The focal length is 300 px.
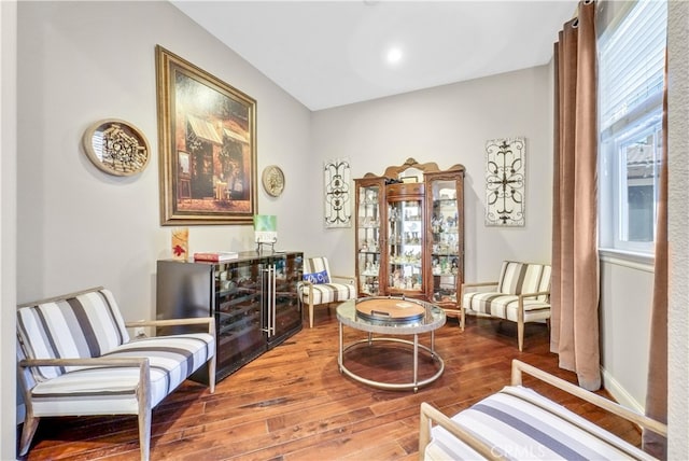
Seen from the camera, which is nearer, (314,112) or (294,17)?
(294,17)

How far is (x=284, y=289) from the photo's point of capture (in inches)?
126

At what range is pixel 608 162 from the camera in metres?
2.26

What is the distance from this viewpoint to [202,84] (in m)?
2.87

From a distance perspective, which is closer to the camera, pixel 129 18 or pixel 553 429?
pixel 553 429

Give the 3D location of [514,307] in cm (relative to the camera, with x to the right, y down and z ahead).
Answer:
(165, 75, 290)

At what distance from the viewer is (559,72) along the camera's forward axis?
2697mm

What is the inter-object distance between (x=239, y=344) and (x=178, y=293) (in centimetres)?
66

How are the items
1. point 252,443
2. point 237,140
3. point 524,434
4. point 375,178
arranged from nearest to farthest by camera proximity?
point 524,434 → point 252,443 → point 237,140 → point 375,178

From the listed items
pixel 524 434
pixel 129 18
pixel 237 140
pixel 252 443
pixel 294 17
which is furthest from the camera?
pixel 237 140

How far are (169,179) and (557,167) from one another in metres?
3.42

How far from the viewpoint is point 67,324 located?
178 cm

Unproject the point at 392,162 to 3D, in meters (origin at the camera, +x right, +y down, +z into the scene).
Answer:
(0.68, -0.97, 4.22)

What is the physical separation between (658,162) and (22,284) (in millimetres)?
3827

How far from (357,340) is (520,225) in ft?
7.62

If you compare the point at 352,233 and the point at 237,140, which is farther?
the point at 352,233

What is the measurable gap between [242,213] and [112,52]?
1.71m

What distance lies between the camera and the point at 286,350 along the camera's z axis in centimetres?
287

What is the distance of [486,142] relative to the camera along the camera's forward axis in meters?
3.68

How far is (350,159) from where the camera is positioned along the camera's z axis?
447 cm

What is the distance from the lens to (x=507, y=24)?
107 inches

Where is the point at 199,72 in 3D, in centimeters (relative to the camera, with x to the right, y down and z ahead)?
(-137, -149, 282)

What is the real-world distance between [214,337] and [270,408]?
2.10 feet
